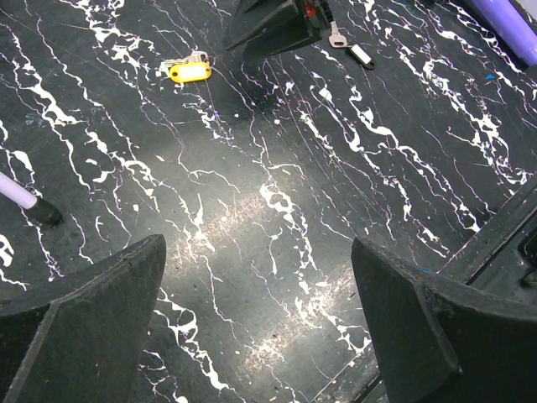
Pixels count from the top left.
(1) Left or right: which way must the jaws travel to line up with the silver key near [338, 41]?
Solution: Right
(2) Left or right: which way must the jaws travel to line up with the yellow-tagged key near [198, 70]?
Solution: Left
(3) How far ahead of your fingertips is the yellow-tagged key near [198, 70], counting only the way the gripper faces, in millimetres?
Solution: Approx. 291 mm
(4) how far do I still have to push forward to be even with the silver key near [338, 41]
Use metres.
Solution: Approx. 0.377 m
